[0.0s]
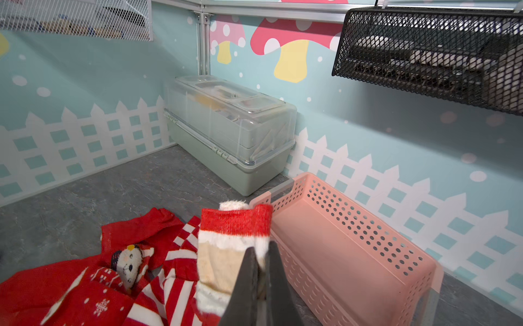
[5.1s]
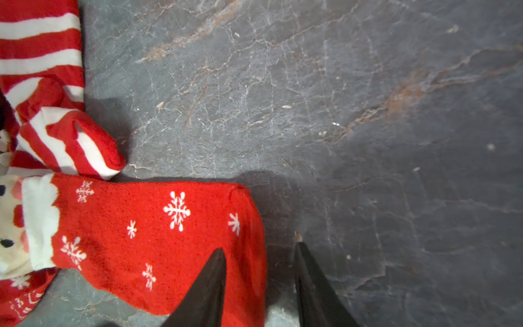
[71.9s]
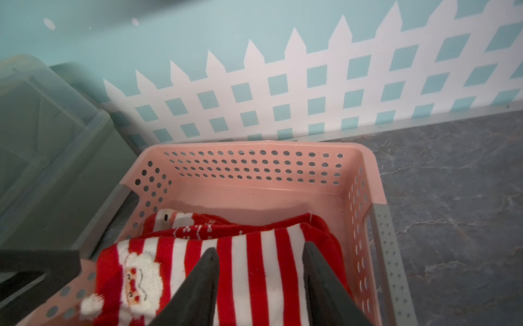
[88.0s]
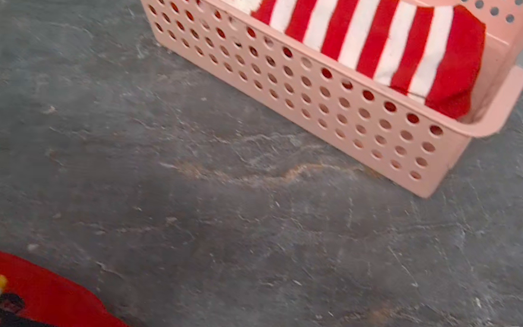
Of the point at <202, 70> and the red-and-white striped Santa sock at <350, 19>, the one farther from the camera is the point at <202, 70>.
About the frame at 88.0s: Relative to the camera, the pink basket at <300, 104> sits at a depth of 12 inches.
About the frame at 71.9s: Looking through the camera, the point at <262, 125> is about 15 inches away.
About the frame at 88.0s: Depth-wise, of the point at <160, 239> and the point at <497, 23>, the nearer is the point at <160, 239>.
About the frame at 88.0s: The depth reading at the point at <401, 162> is 10 inches.
